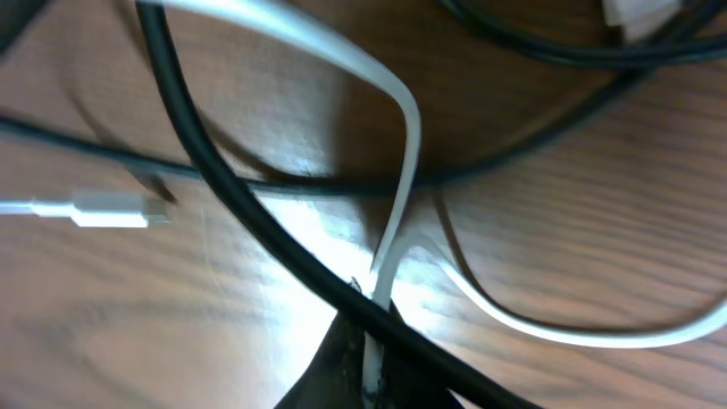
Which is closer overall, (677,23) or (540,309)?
(677,23)

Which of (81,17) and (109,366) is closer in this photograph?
(81,17)

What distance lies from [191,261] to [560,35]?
0.128m

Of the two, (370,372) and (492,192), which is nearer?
(370,372)

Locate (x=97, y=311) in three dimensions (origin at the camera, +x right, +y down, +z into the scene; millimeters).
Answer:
(-101, 42, 140)

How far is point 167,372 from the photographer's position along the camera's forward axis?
0.148m

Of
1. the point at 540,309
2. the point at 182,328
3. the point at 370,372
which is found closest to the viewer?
the point at 370,372

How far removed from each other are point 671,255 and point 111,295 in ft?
0.610

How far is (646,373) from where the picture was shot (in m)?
0.123

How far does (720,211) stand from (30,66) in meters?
0.197

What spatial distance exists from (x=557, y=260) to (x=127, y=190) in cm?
13.6

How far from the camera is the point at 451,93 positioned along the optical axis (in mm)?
96

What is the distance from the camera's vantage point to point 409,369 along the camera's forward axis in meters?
0.061

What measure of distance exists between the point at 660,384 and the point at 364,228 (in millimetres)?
115

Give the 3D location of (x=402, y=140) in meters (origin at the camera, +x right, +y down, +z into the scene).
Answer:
(0.012, -0.017, 0.102)

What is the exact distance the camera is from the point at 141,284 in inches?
5.19

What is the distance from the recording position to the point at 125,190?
117 millimetres

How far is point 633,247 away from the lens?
0.349 ft

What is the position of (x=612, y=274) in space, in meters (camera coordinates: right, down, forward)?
(0.076, 0.022, 0.110)

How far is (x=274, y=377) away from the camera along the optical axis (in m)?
0.142

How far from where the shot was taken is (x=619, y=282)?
11.1 cm

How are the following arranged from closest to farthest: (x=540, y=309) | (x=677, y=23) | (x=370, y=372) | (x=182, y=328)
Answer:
(x=370, y=372)
(x=677, y=23)
(x=540, y=309)
(x=182, y=328)

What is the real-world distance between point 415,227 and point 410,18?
2.24 inches
